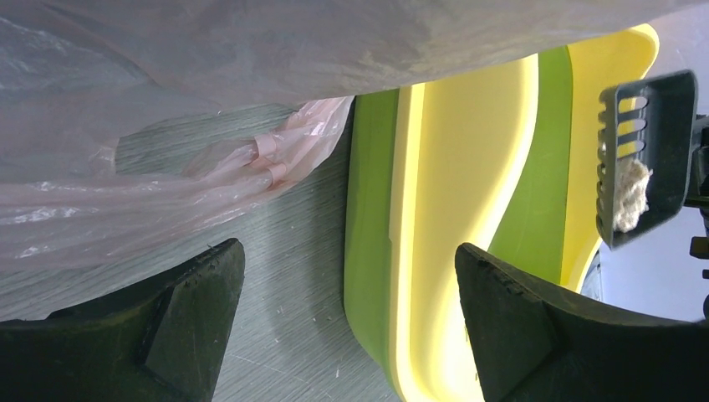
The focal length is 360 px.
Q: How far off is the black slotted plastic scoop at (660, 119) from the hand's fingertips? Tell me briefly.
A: 246 millimeters in a straight line.
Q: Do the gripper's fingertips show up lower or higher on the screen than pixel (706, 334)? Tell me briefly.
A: The gripper's fingertips are higher in the camera image.
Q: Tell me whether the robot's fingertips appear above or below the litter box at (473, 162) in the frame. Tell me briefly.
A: The robot's fingertips appear below the litter box at (473, 162) in the frame.
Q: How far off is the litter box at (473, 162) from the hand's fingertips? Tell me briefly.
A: 102 millimeters in a straight line.
